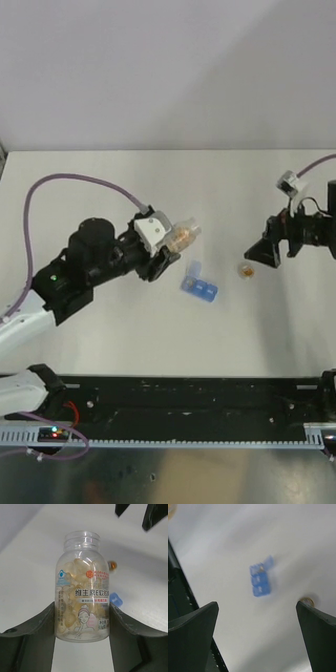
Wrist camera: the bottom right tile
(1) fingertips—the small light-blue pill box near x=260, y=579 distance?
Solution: I'd put it at 8 in.
